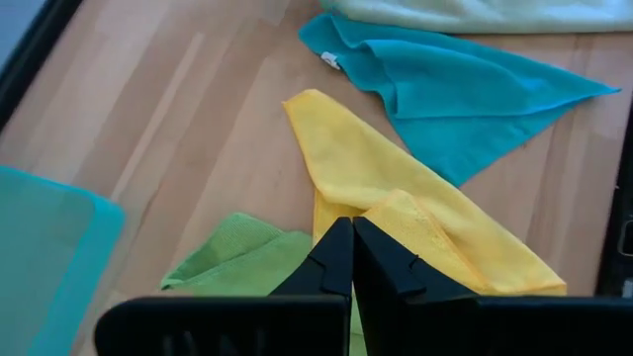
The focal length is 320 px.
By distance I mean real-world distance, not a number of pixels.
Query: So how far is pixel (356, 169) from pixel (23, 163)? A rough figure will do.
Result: 381 millimetres
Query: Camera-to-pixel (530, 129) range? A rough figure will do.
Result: 402 millimetres
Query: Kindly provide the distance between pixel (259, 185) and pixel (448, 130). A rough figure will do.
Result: 239 millimetres
